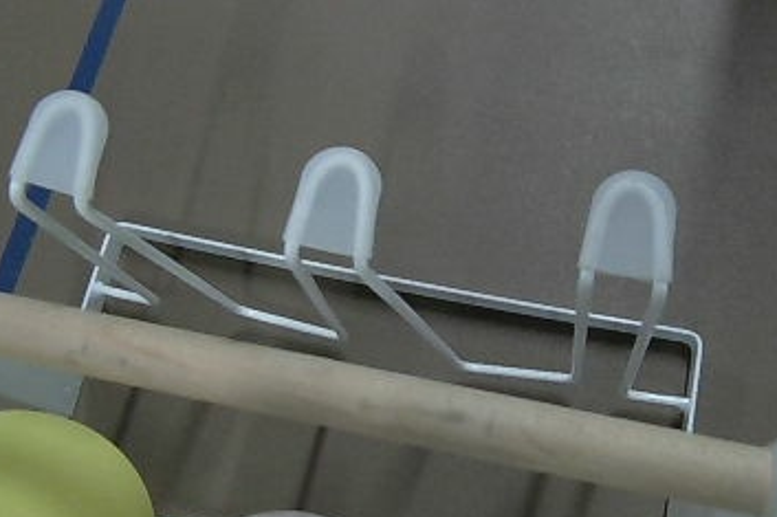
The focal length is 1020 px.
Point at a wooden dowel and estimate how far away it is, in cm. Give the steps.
Location: (657, 460)
Edge pixels: (259, 413), (272, 348)
Span in pixels = √((272 - 259)² + (413 - 348)²) = 66 px
Actual span ≈ 1.3 cm
Depth = focal length · actual span / span in pixels = 1020 · 1.3 / 66 = 20.1 cm
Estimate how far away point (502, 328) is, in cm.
38.5
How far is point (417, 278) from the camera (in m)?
0.392
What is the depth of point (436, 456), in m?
0.373
